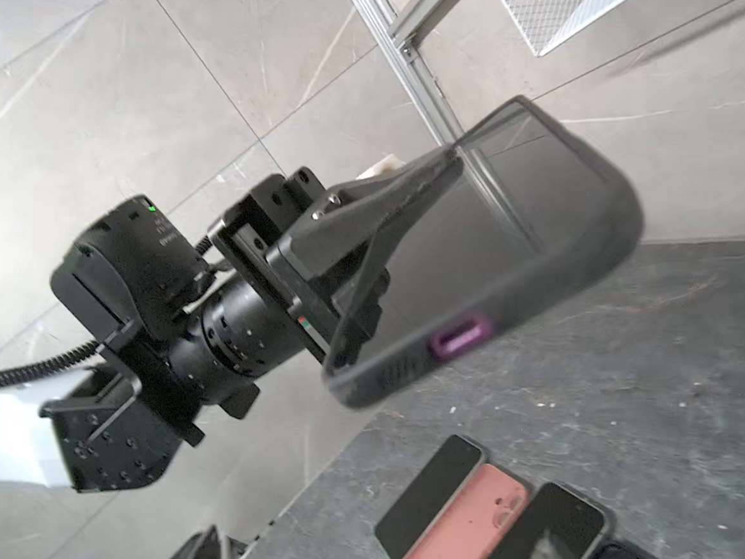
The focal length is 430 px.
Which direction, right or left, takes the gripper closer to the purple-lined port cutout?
Right.
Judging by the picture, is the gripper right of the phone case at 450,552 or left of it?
Left.
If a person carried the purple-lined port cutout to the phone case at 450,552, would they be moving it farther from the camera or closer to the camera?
Farther.
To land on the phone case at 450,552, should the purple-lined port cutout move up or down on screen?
Down.
